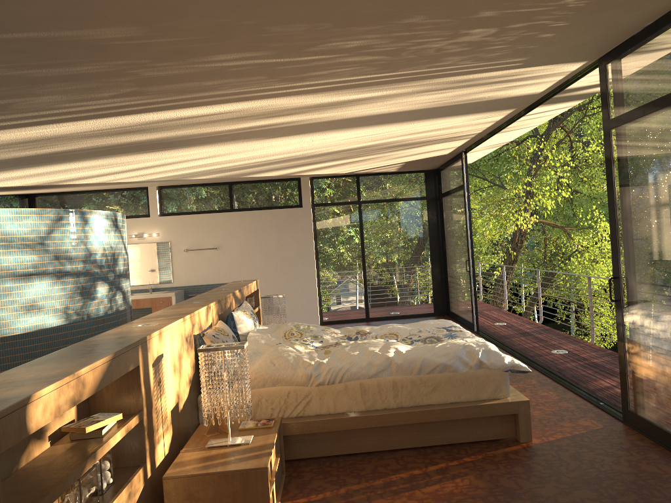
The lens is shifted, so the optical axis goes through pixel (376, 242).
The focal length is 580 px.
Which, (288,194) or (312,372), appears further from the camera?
(288,194)

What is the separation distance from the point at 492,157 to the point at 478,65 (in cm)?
1438

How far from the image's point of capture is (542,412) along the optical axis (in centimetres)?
427

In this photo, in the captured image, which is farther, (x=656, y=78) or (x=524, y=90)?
(x=524, y=90)

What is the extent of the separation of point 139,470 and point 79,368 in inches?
29.0

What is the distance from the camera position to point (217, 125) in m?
3.36

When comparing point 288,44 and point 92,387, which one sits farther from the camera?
point 288,44

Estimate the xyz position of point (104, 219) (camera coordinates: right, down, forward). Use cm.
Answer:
(-210, -18, 449)

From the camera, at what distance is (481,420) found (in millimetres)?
3761

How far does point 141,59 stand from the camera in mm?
2118

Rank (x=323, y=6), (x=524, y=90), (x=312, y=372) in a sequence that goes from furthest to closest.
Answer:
(x=524, y=90) > (x=312, y=372) > (x=323, y=6)

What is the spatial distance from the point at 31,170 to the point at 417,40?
2.41 m

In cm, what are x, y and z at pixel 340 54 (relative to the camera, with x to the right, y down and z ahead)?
(-16, -84, 257)

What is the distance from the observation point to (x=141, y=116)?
2828mm

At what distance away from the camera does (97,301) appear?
433cm

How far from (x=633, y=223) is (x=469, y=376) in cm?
142

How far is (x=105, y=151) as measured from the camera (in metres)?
3.38

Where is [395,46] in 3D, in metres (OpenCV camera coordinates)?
(0.09, -0.90, 2.64)

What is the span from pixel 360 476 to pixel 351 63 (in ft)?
7.49

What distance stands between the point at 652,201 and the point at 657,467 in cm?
150

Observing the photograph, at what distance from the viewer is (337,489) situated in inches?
126

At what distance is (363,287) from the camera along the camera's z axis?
9735 mm

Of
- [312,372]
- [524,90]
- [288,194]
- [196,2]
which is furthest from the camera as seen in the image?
[288,194]
